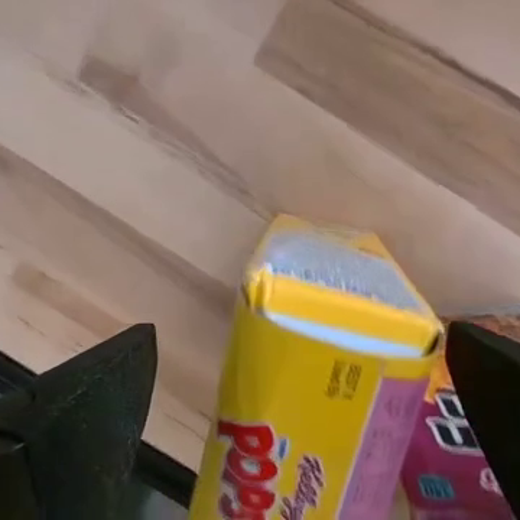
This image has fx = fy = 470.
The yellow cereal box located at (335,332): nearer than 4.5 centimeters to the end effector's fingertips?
Yep.

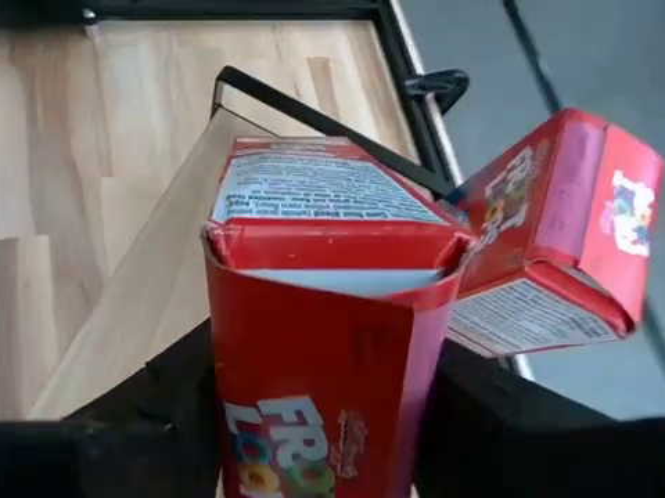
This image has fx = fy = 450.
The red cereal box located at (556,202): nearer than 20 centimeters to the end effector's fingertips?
Yep.

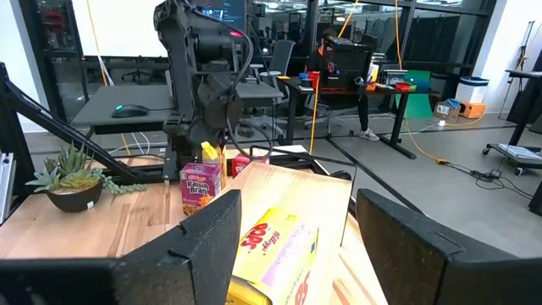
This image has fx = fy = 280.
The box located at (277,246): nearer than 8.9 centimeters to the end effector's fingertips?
Yep.

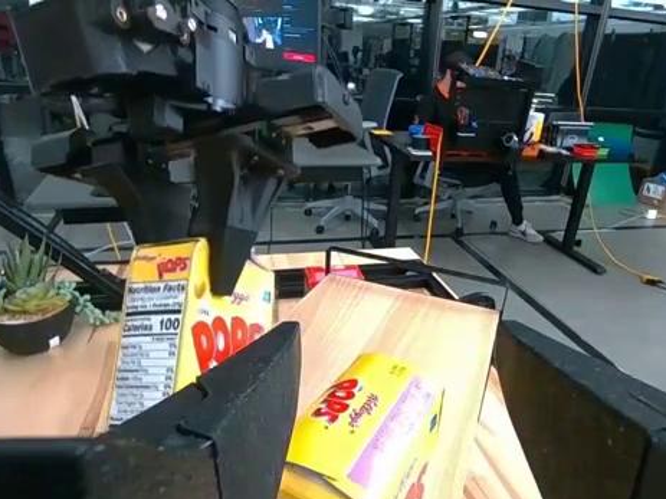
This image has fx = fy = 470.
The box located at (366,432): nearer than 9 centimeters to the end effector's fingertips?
Yep.

